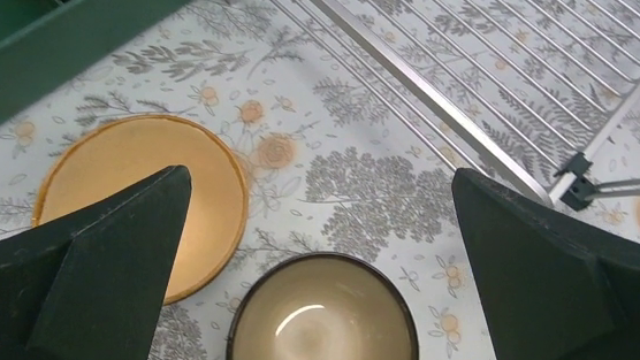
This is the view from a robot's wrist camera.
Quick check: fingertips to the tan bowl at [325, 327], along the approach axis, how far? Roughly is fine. The tan bowl at [325, 327]: 1 centimeter.
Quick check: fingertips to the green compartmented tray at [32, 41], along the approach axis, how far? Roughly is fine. The green compartmented tray at [32, 41]: 13 centimeters.
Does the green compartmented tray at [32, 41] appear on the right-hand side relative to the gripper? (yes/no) no
